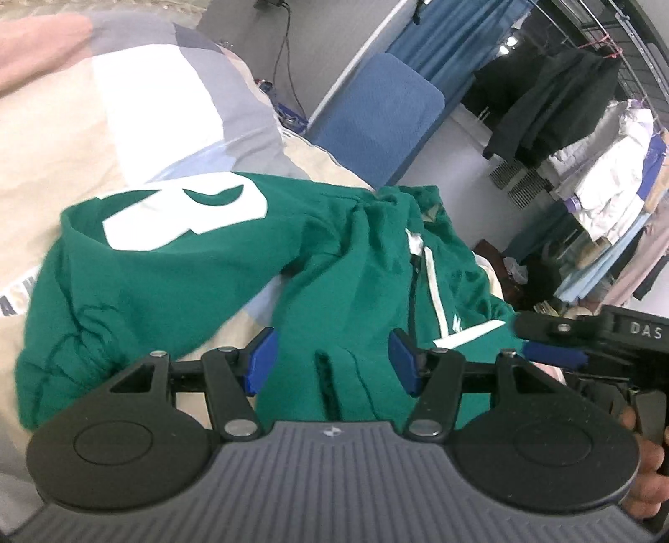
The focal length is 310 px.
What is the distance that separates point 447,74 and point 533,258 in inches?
58.30

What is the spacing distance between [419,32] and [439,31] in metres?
0.14

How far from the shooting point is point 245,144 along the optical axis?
1.499ft

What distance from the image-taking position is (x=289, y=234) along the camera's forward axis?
1.127 feet

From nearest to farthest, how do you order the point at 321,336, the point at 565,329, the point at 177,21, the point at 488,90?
the point at 565,329, the point at 321,336, the point at 177,21, the point at 488,90

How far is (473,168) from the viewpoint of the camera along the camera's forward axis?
2069 mm

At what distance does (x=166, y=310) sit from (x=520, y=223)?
263.3 centimetres

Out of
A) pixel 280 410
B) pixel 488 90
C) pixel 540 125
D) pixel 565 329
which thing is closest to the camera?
pixel 565 329

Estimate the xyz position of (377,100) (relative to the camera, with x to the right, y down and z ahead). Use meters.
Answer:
(0.168, -0.661, 1.119)

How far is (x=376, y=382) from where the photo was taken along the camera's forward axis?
0.28 m

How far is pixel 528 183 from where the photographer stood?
1606mm

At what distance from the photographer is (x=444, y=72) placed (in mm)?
1640

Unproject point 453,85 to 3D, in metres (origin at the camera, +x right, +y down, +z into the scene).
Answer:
(0.761, -1.174, 1.680)

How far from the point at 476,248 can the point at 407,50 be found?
1622 millimetres

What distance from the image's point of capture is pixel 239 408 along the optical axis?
0.07 metres

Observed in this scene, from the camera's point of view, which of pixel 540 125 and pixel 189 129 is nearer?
pixel 189 129

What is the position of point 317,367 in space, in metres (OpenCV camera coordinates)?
(-0.016, 0.090, 0.265)

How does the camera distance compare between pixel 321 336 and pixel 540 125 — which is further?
pixel 540 125

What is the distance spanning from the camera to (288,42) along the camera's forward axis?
1012mm

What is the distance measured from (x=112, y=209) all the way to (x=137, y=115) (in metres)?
0.16

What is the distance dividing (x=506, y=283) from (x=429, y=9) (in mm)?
1912

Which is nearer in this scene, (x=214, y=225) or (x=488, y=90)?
(x=214, y=225)

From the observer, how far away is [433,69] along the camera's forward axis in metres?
1.65
